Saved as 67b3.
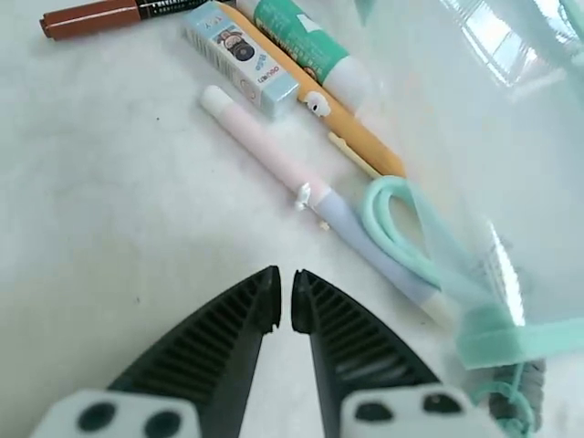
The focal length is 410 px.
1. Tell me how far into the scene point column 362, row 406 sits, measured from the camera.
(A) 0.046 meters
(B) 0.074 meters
B
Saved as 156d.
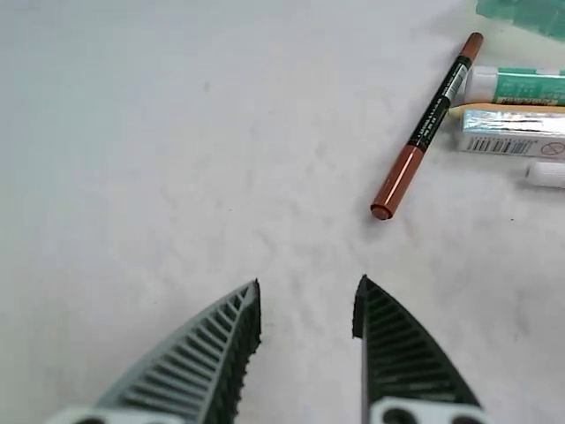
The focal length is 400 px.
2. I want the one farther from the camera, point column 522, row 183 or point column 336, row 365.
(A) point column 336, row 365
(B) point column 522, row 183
B
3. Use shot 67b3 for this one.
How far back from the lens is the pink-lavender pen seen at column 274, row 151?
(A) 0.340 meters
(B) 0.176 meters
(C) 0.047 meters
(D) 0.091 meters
B
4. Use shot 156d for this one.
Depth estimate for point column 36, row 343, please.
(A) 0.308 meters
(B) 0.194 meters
B
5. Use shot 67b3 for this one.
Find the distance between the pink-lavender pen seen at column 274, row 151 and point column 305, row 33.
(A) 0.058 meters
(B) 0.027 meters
A
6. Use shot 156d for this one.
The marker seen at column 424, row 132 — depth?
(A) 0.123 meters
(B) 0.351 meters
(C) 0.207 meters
C
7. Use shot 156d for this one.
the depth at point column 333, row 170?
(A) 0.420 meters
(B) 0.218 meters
B
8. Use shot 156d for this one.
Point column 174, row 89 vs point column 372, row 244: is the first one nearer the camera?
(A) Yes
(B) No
B
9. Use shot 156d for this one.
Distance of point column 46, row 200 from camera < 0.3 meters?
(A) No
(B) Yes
B
